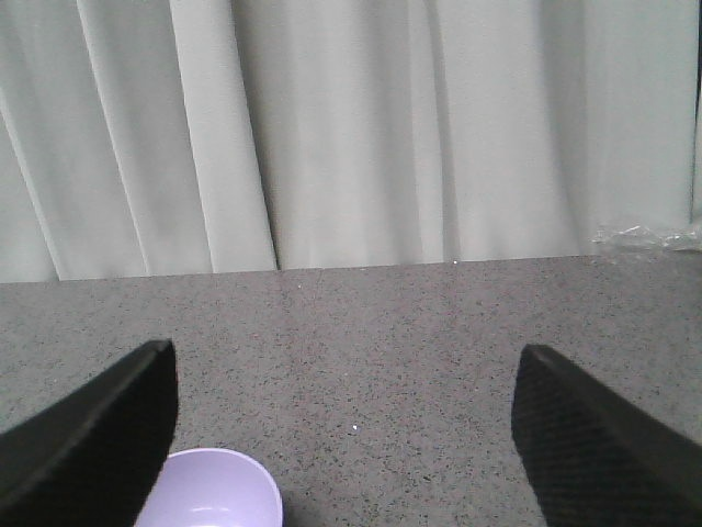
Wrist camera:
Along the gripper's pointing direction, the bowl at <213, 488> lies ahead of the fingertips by 8.2 in.
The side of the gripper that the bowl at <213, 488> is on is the left.
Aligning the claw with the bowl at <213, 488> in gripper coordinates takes 3.8 in left and 9.3 in down.
